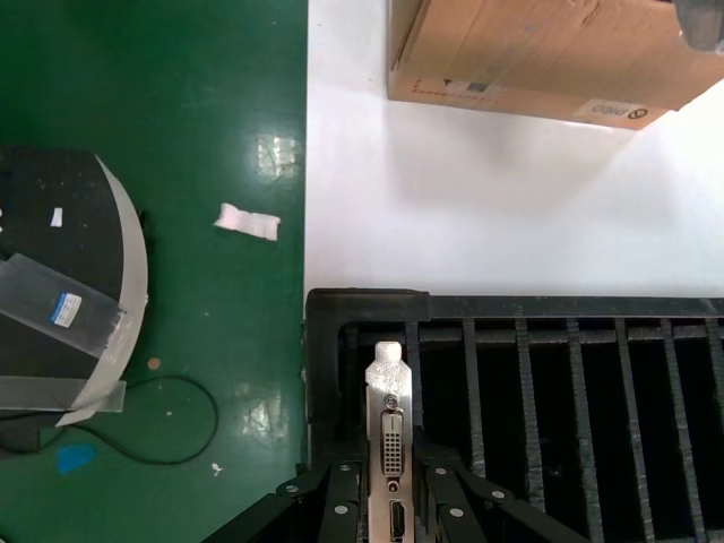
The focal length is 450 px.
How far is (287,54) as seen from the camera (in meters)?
1.116

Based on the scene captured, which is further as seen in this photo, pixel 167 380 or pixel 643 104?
pixel 167 380

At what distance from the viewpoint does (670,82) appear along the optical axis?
41.3cm

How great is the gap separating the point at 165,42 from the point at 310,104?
0.834 metres

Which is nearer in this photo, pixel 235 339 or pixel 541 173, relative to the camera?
pixel 541 173

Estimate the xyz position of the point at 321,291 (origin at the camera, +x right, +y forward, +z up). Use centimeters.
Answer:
(-2.5, 26.1, -1.0)

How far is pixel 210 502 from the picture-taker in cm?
90.1

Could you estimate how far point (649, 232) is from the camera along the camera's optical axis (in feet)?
1.582

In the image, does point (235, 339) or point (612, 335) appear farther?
point (235, 339)

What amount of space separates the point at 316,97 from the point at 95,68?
0.855 meters

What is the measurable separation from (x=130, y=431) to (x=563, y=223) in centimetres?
89.2

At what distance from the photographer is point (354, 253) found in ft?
1.420

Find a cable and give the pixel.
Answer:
[214, 421]

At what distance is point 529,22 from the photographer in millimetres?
353

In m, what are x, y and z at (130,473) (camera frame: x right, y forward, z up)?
(-0.470, 0.882, -0.400)

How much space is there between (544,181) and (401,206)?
161mm

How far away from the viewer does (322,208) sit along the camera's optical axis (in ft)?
1.442

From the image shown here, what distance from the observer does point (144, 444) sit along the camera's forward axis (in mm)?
896
